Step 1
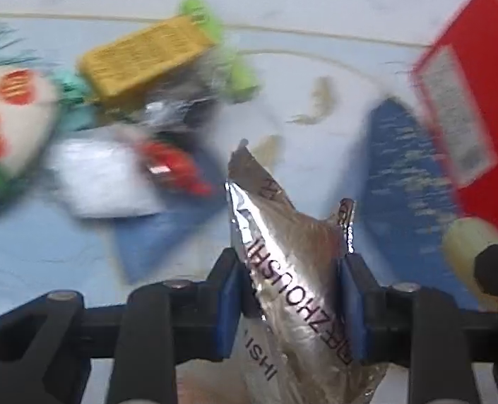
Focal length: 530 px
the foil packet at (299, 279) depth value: 13.4 cm
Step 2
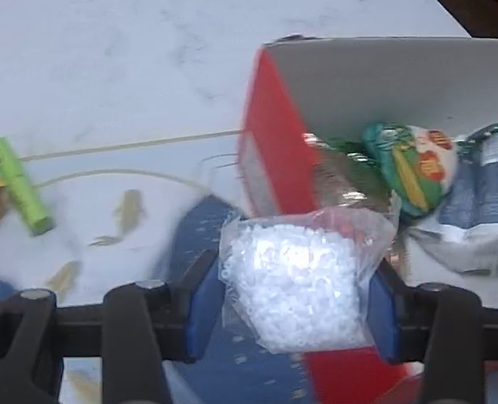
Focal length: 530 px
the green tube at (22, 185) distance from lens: 33.3 cm
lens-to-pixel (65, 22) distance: 45.8 cm
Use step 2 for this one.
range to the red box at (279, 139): 29.6 cm
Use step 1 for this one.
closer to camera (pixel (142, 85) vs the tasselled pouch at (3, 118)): The tasselled pouch at (3, 118)
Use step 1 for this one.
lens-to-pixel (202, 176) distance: 29.7 cm
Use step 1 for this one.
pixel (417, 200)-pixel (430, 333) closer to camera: Pixel (430, 333)
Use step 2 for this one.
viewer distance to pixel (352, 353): 24.4 cm
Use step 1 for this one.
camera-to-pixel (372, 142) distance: 34.8 cm
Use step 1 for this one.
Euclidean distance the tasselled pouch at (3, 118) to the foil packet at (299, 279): 16.8 cm
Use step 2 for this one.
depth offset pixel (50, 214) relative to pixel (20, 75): -8.2 cm
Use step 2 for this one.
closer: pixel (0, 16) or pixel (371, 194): Pixel (371, 194)
